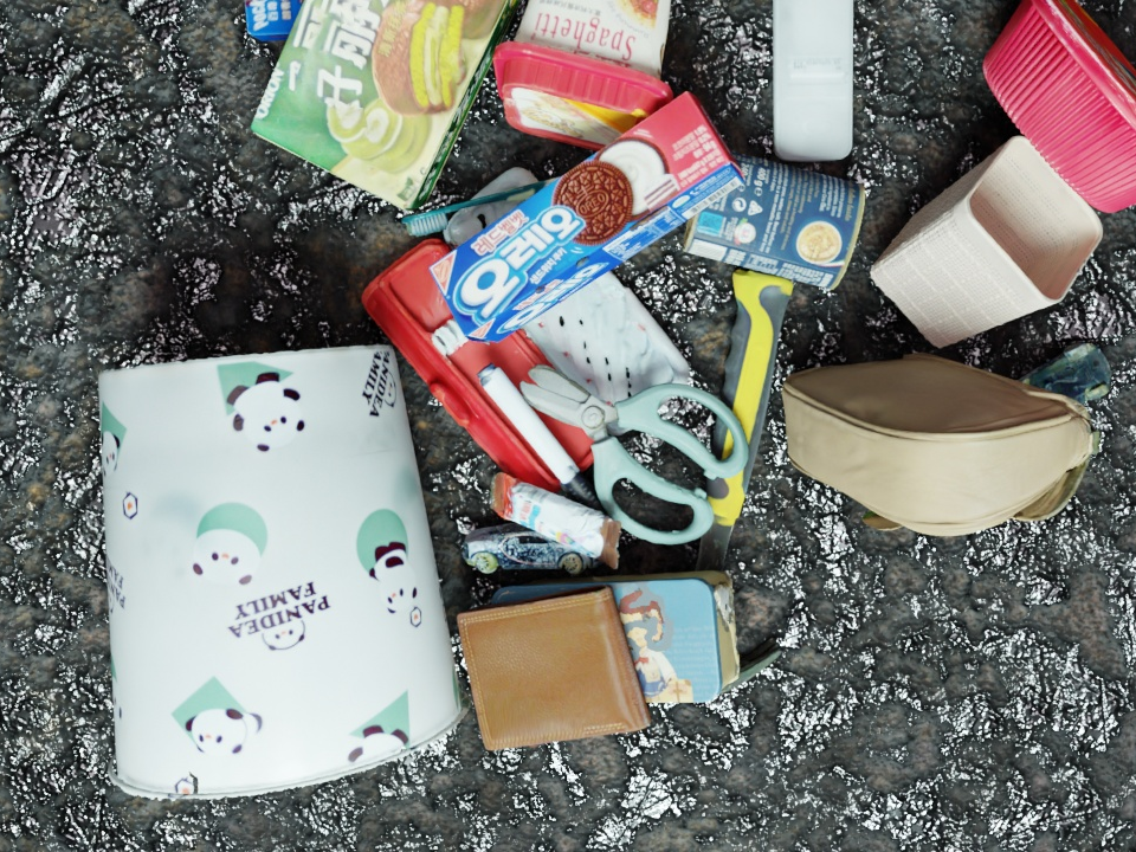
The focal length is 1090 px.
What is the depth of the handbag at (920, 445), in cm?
71.8
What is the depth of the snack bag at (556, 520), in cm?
76.2
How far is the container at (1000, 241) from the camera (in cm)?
73.1
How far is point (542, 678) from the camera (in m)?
0.732
